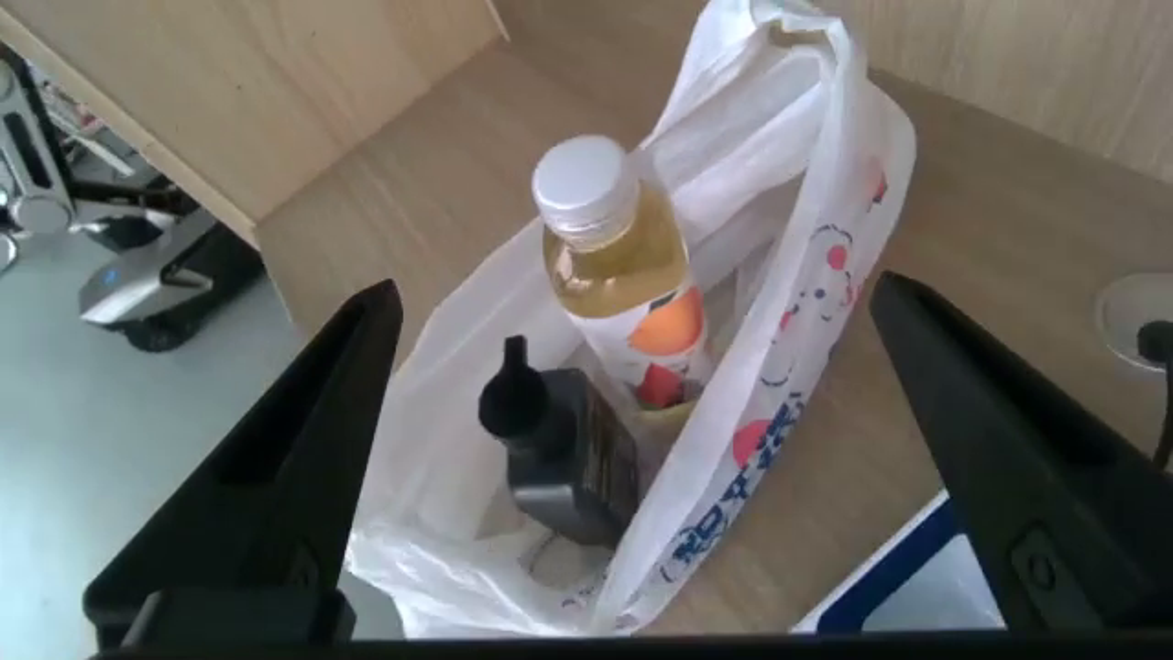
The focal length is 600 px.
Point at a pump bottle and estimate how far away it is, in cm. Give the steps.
Location: (558, 450)
Edge pixels: (524, 512), (594, 385)
Apparent size = sqrt((594 - 524)^2 + (512 - 385)^2) = 145 px
Actual size ≈ 6.4 cm
Distance = focal length * actual size / apparent size = 600 * 6.4 / 145 = 26.5 cm
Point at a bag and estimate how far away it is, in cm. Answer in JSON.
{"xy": [789, 395], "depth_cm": 27.6}
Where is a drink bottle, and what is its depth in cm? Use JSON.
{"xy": [614, 257], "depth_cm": 23.9}
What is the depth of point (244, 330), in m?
1.598
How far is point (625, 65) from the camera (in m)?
0.551
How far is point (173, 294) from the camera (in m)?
1.546
